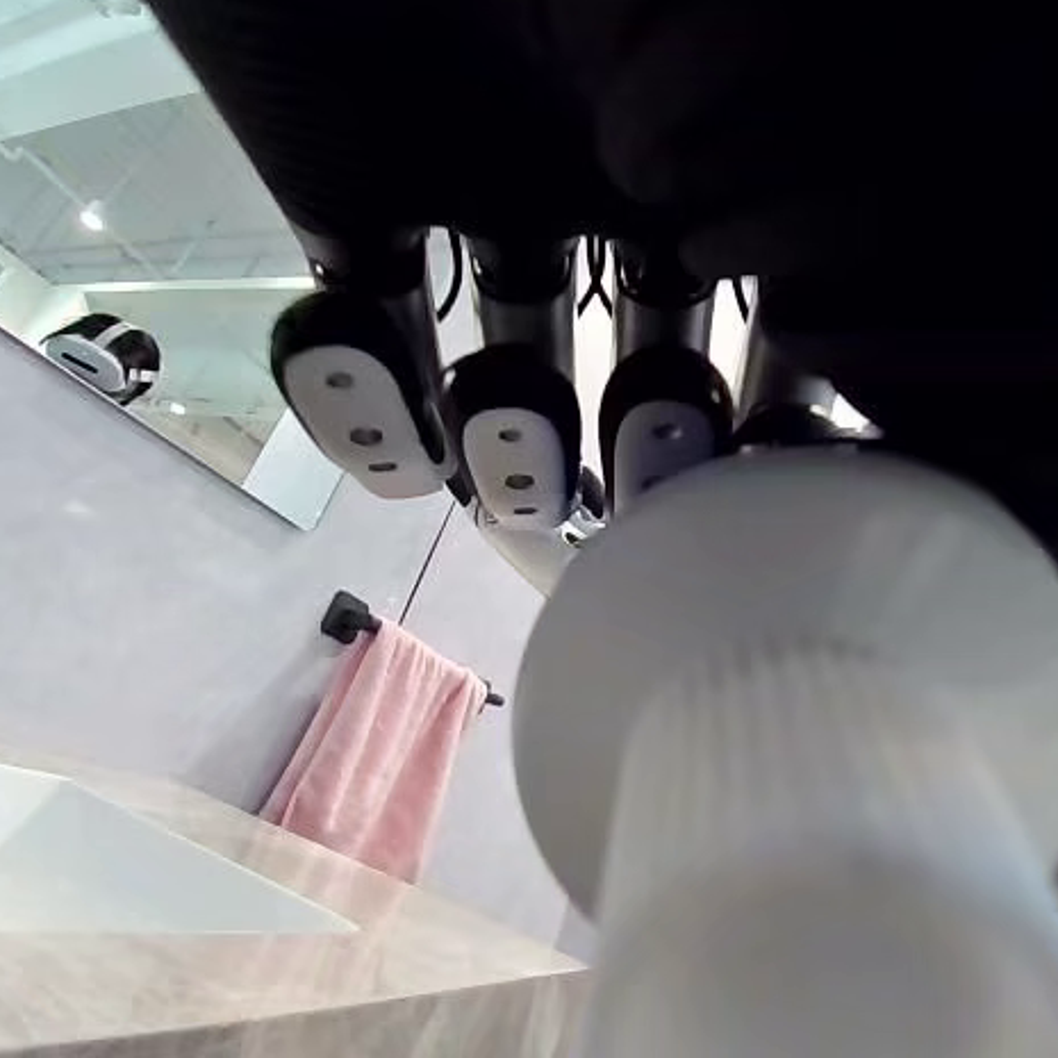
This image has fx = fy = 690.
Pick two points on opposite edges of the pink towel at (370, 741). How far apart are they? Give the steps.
True size ≈ 19.4 cm
Opposite edges: (317, 714), (447, 780)
Apparent size = √((447 − 317)² + (780 − 714)²) = 146 px
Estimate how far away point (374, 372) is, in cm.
9.2
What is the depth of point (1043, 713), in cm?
6.4
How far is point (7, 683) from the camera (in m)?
0.53
